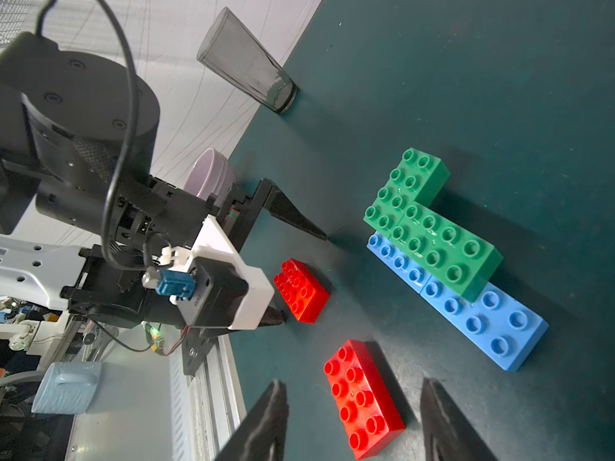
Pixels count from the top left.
tool tip to the half-built pinwheel at x=437, y=251 along axis - 8.7 centimetres
the half-built pinwheel at x=437, y=251 horizontal side vs hand - right
